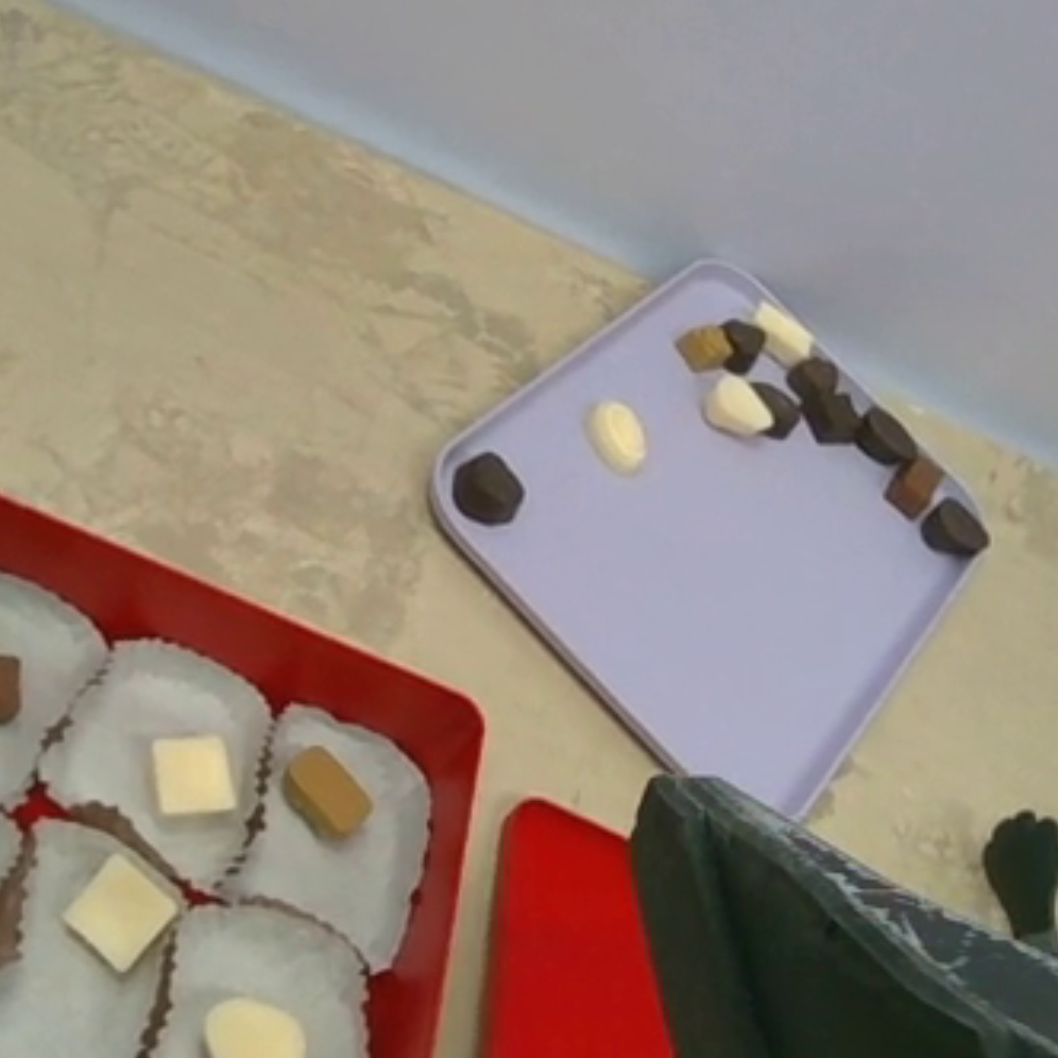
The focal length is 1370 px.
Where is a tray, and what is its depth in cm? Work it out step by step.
Position in the image: (724, 578)
Edges: (558, 360), (881, 703)
Apparent span = √((881 − 558)² + (703 − 360)²) = 471 px
Real span ≈ 22.6 cm
Depth = focal length × real span / apparent span = 1370 × 22.6 / 471 = 65.7 cm
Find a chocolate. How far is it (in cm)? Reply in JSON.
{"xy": [489, 489], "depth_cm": 59.7}
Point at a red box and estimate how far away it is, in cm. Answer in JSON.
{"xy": [141, 600], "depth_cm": 47.5}
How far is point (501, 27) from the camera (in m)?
0.67
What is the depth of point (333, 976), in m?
0.45
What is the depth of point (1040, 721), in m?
0.70
